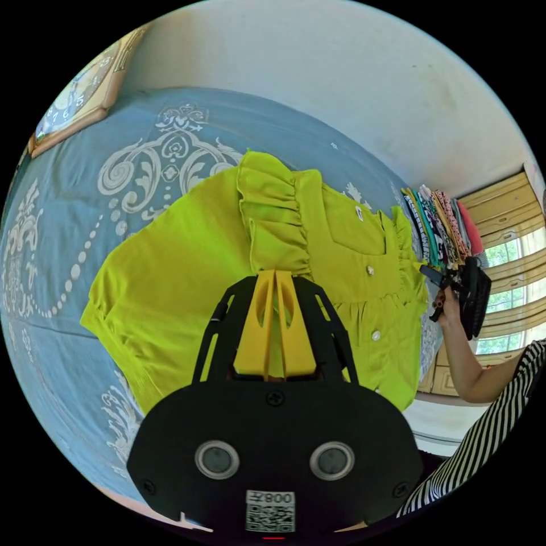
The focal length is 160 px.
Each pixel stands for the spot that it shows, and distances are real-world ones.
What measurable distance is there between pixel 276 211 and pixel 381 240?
332mm

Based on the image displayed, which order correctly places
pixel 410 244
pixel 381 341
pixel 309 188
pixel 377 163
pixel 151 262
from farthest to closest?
pixel 377 163
pixel 410 244
pixel 381 341
pixel 309 188
pixel 151 262

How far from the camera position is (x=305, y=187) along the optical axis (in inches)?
8.96

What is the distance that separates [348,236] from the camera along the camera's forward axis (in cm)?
30.1

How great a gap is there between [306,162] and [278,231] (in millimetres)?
222

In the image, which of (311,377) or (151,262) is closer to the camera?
(311,377)

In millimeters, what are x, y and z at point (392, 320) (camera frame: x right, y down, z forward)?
(304, 109, 342)

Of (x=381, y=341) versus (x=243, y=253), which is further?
(x=381, y=341)

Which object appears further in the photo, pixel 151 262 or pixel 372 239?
pixel 372 239

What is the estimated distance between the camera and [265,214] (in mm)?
204

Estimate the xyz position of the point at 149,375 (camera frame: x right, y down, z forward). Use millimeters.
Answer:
(-139, 106, 123)

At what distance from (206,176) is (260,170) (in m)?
0.082

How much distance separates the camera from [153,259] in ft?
0.498

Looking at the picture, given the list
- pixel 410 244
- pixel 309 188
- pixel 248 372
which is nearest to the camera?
pixel 248 372

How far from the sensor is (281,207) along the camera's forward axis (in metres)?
0.209

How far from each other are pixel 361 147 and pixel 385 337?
2.367 feet

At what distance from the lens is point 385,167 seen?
0.568m

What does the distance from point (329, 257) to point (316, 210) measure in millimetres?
79

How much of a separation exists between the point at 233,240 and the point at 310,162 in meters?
0.274

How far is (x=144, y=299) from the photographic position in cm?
13.9

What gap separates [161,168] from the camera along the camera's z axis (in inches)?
6.57

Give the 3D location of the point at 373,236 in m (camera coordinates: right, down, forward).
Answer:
(0.250, -0.108, 0.353)

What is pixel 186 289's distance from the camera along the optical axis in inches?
6.40
